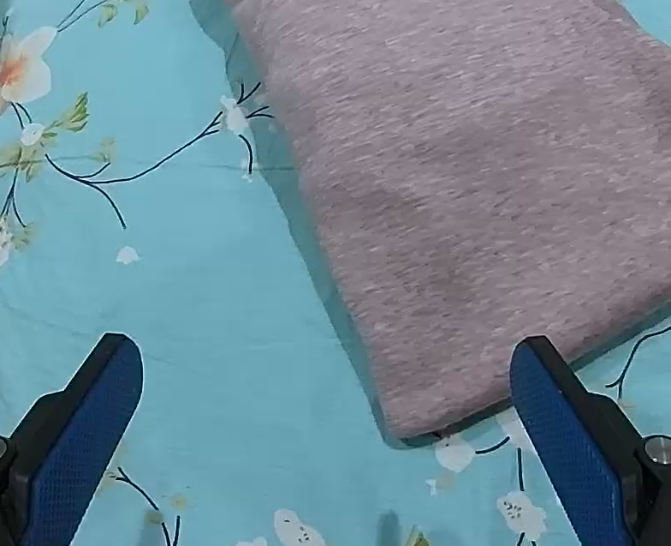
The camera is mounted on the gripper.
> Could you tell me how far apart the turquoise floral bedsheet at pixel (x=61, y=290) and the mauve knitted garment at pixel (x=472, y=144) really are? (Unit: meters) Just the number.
0.226
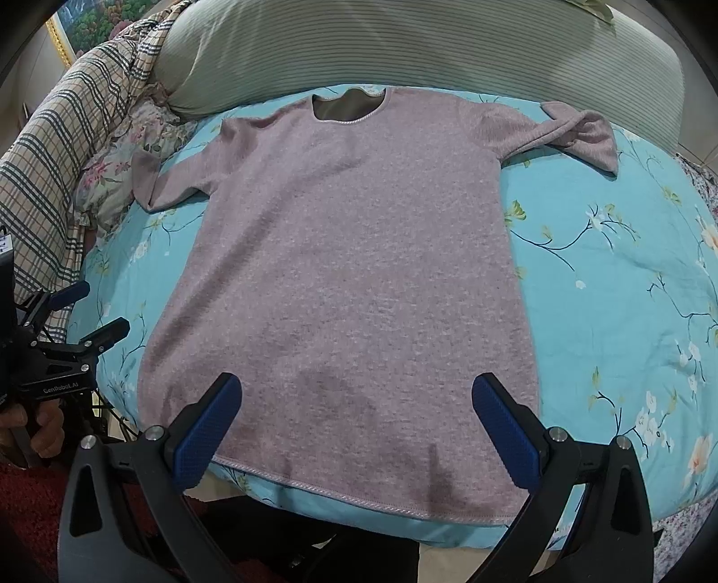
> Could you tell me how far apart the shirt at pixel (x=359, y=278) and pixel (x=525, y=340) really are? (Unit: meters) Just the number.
0.137
